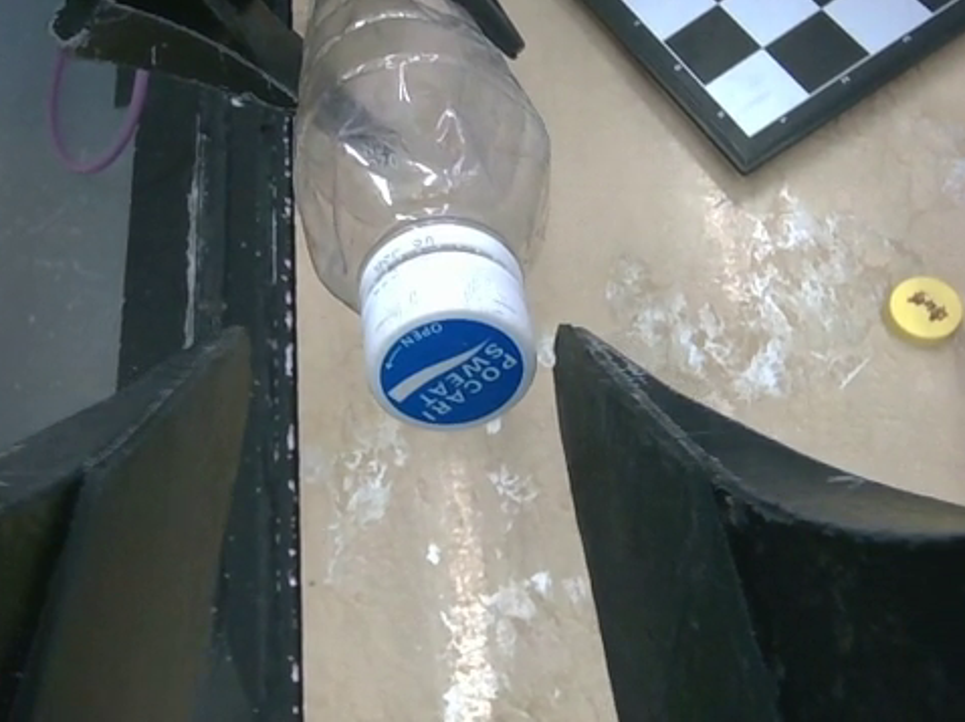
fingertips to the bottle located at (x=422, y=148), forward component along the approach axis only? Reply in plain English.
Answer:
Along the gripper's pointing direction, the bottle located at (x=422, y=148) lies ahead of the fingertips by 0.035 meters.
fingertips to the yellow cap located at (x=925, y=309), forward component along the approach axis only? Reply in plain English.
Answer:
Along the gripper's pointing direction, the yellow cap located at (x=925, y=309) lies ahead of the fingertips by 0.124 meters.
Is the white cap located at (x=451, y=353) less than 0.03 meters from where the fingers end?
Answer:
yes
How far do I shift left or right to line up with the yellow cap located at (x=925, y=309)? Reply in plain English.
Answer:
The left-right offset of the yellow cap located at (x=925, y=309) with respect to the end effector is 0.235 meters right.
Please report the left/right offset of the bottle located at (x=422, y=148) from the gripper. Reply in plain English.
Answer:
The horizontal offset in the image from the tool tip to the bottle located at (x=422, y=148) is 0.005 meters right.
